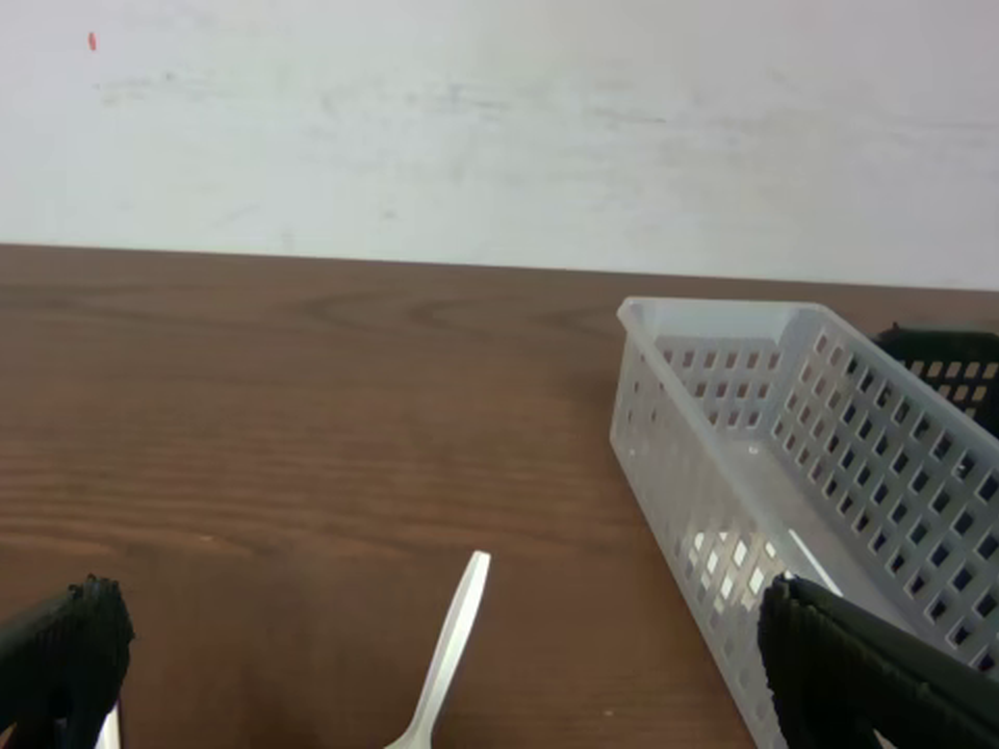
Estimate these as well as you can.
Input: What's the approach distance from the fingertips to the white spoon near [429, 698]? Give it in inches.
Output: 4.3 inches along the approach axis.
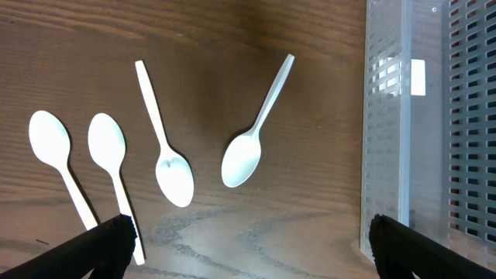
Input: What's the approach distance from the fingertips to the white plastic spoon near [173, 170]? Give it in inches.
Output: 6.5 inches along the approach axis.
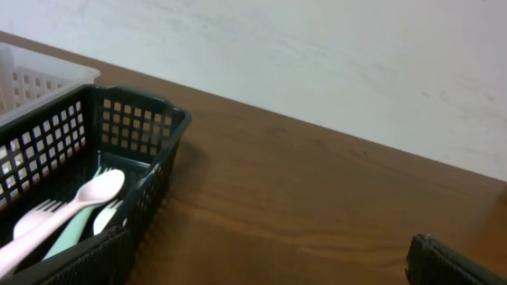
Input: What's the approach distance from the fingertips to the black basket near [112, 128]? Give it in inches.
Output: 9.8 inches along the approach axis.
